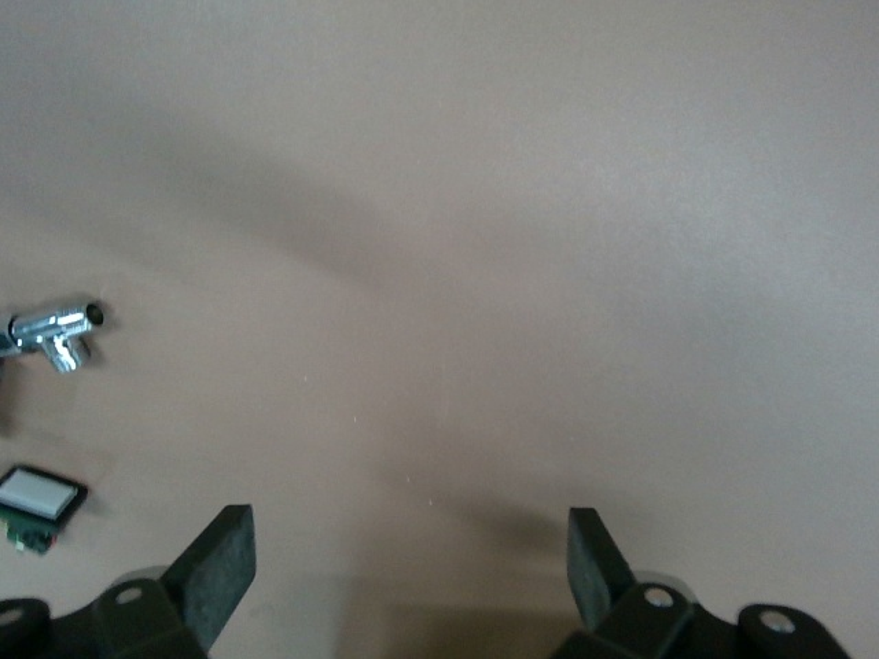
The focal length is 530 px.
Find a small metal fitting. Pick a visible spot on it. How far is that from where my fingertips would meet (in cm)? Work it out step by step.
Where the fingertips would meet: at (410, 536), depth ≈ 16.4 cm
Small metal fitting: at (55, 331), depth ≈ 30.6 cm
Forward = object depth - fingertip depth = 30.6 - 16.4 = 14.2 cm
Right of the fingertips ≈ -21.5 cm
Down from the fingertips ≈ -6.4 cm
Straight-line distance = √(forward² + right² + down²) = √(14.2² + (-21.5)² + (-6.4)²) = 26.5 cm
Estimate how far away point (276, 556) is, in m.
0.40
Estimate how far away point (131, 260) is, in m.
0.31
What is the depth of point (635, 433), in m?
0.36
